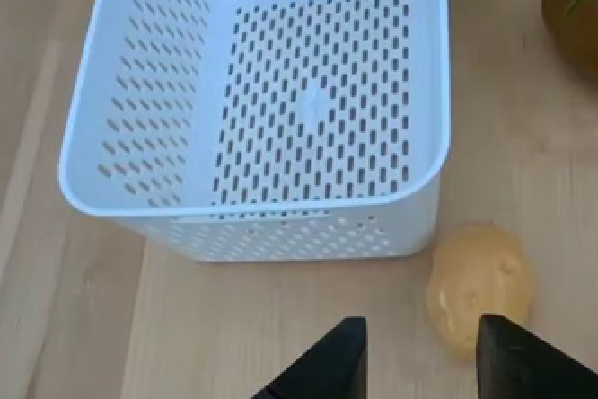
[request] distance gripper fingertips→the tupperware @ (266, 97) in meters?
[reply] 0.229
